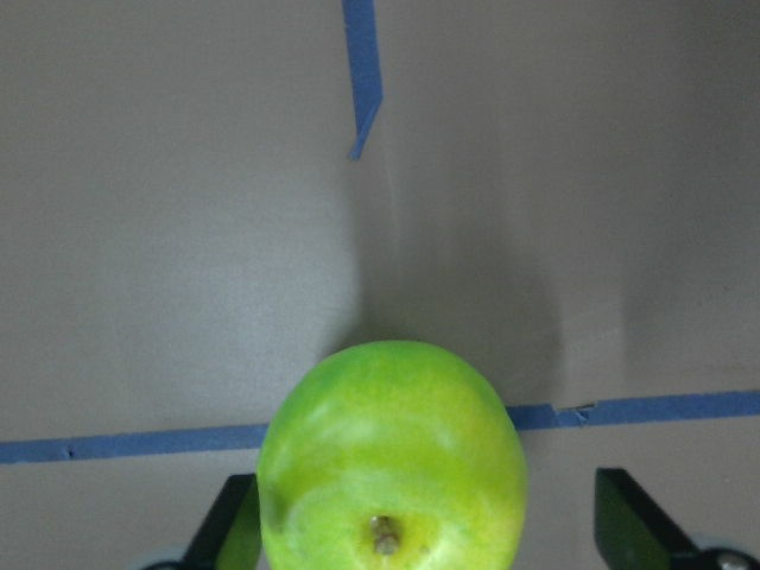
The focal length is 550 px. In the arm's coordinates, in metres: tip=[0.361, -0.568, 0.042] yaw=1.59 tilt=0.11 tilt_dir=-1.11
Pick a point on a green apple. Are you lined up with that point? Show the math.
Green apple: pixel (392, 460)
Spot straight below the gripper: (423, 483)
Error right in the picture ≈ -0.007 m
Error up in the picture ≈ 0.016 m
Picture right, in the arm's axes = (cos(yaw), sin(yaw)) = (cos(1.59), sin(1.59)) = (-0.019, 1.000)
Picture up, in the arm's axes = (-sin(yaw), cos(yaw)) = (-1.000, -0.019)
Move = error right × picture right + error up × picture up = -0.007 × (-0.019, 1.000) + 0.016 × (-1.000, -0.019) = (-0.016, -0.007) m
New position = tip + move = (0.361, -0.568) + (-0.016, -0.007) = (0.345, -0.575) m
Distance to move = √((-0.016)² + (-0.007)²) = 0.017 m
Lined up (within 0.02 m)? 0.017 < 0.02, so yes
